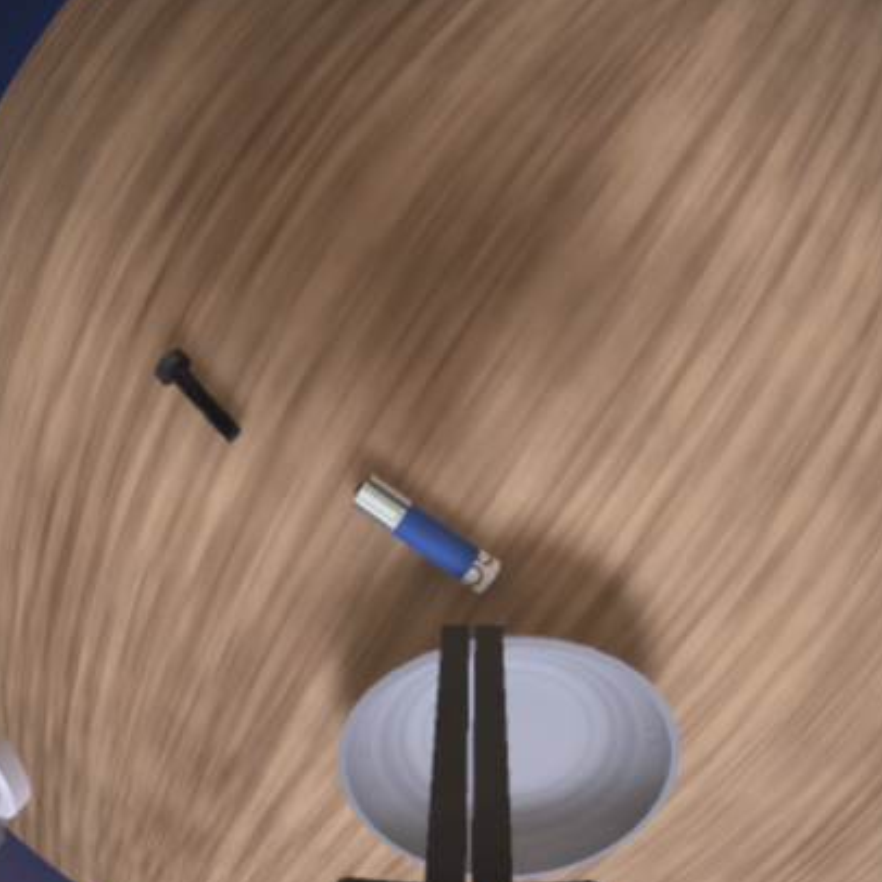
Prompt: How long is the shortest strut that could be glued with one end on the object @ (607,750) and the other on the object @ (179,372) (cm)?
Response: 8

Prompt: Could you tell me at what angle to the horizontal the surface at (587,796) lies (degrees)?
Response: 39

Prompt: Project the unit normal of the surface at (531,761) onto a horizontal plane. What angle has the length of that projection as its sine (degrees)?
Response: 0

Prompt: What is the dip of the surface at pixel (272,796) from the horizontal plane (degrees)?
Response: 0

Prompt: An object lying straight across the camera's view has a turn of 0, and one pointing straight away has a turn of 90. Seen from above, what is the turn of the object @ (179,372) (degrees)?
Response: 45

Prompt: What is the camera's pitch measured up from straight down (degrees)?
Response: 9

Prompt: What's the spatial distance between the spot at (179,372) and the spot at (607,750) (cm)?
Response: 18

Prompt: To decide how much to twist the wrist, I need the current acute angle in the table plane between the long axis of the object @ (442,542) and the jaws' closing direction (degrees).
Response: 35

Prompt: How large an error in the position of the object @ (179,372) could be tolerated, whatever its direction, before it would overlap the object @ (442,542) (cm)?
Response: 4

